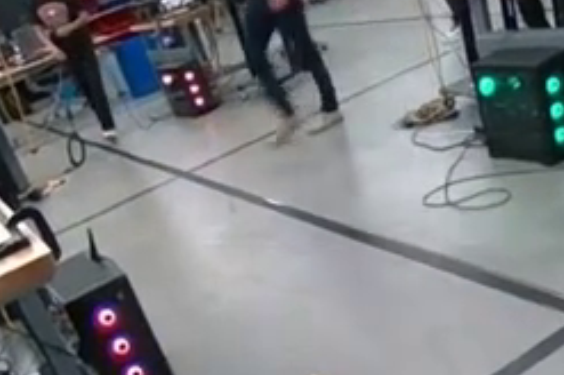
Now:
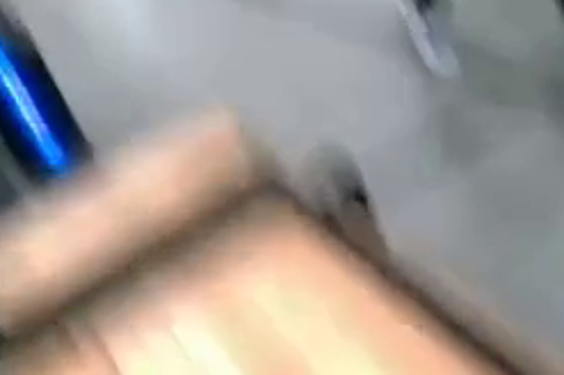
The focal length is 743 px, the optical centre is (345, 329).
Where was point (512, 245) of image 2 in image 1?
out of view
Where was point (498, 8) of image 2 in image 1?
[553, 235]
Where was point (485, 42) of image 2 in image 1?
[543, 266]
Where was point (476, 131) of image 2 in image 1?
[541, 350]
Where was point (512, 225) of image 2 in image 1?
out of view
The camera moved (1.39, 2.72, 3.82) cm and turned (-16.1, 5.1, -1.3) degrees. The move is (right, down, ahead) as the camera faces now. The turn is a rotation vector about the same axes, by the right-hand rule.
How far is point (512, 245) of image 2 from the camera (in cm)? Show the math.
Same point in image 1: out of view, so can't triangulate
Depth by eye: about 189.5 cm
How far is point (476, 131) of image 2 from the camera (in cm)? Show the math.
Same point in image 1: (541, 350)
Lens distortion: small
Corrected for the turn = (541, 350) rotated by (16.1, -5.1, 1.3) degrees = (478, 143)
Parallax in y = 143 - 131 = 12 px
Pixels from centre = 143 - 329 = -186 px
Depth = (focal length * move down - pixels from centre * move ahead) / parallax = (743 * 2.72 - (-186) * 3.82) / 12 = (2020.96 - (-710.52)) / 12 = 2731.48 / 12 = 227.6 cm
